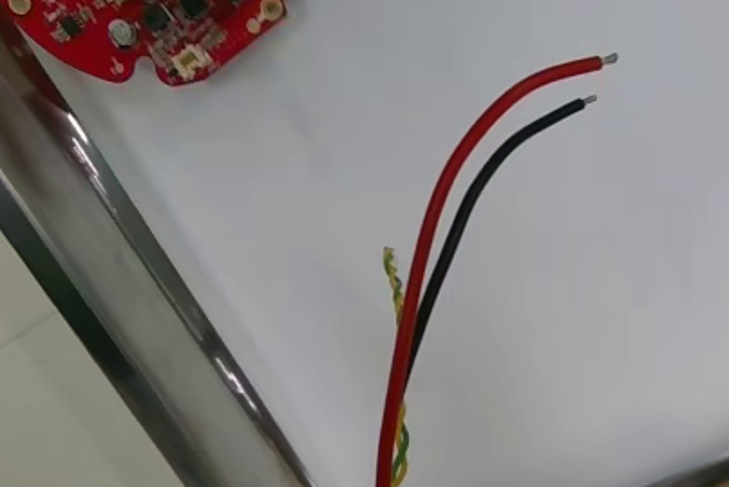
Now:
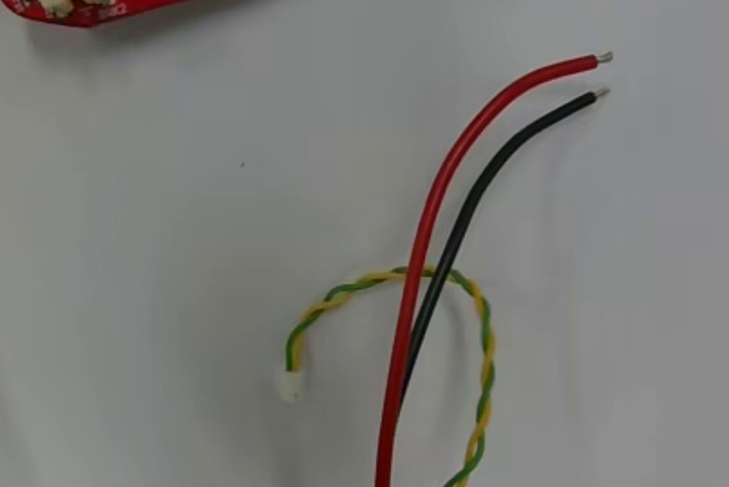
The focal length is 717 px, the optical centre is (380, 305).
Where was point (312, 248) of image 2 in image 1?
[354, 154]
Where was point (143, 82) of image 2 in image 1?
[239, 97]
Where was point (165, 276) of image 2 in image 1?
[283, 197]
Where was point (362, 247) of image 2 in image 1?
[381, 143]
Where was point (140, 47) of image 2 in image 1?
[232, 80]
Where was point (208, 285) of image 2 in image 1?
[307, 194]
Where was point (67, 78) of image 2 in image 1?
[202, 109]
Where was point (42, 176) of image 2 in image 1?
[206, 165]
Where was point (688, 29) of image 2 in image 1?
out of view
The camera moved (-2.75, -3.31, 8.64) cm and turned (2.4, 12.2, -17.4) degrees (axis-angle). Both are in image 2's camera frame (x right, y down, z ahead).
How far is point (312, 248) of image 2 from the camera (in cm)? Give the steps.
In image 1: (354, 154)
Lens distortion: small
Without the rotation = (354, 154) rotated by (-2.4, -12.2, 17.4) degrees = (244, 157)
Parallax in y = 157 - 248 = -91 px
Pixels from centre = 157 - 305 = -148 px
Depth = (focal length * move down - pixels from centre * move ahead) / parallax = (717 * (-3.31) - (-148) * 8.64) / (-91) = (-2373.27 - (-1278.72)) / (-91) = -1094.55 / (-91) = 12.0 cm
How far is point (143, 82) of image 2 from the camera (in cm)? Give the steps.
In image 1: (239, 97)
Lens distortion: small
Without the rotation = (239, 97) rotated by (-2.4, -12.2, 17.4) degrees = (146, 60)
Parallax in y = 60 - 82 = -22 px
Pixels from centre = 60 - 305 = -245 px
Depth = (focal length * move down - pixels from centre * move ahead) / parallax = (717 * (-3.31) - (-245) * 8.64) / (-22) = (-2373.27 - (-2116.8)) / (-22) = -256.47 / (-22) = 11.7 cm
